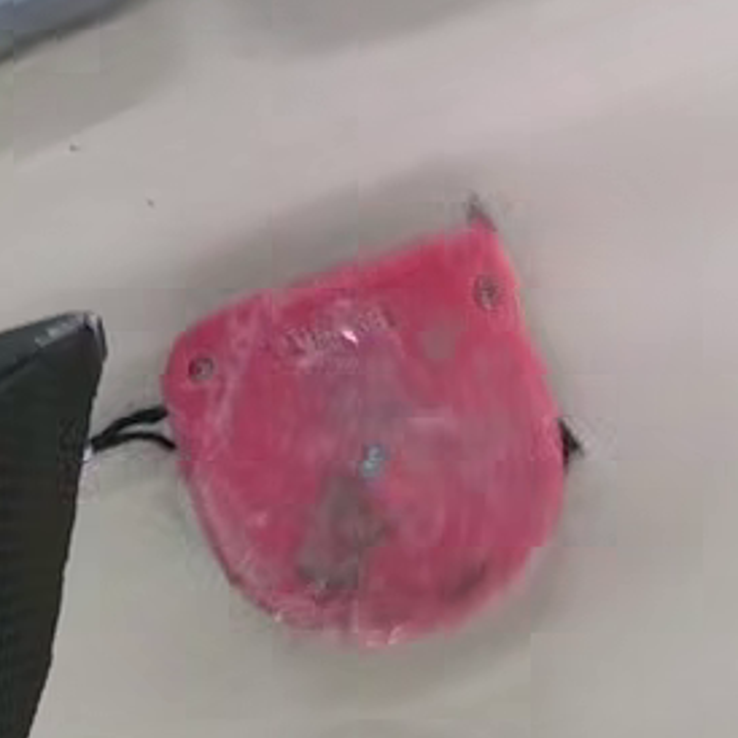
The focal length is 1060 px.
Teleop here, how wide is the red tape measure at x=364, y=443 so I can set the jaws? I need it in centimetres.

5.6 centimetres

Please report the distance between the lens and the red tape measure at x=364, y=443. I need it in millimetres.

155 millimetres

